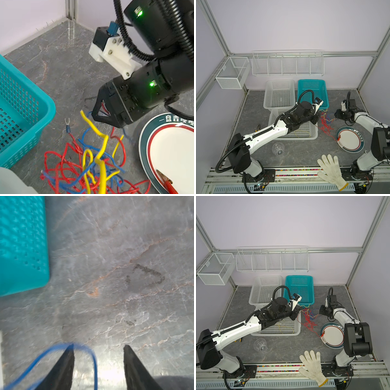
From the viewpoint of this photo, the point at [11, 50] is 57.9 centimeters away.
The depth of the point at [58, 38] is 61.7 centimeters.
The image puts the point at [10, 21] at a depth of 55.6 centimeters.
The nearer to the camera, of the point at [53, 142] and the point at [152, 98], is the point at [152, 98].
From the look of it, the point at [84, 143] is 39.2 centimeters from the camera.
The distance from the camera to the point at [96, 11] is 67.6 centimeters.
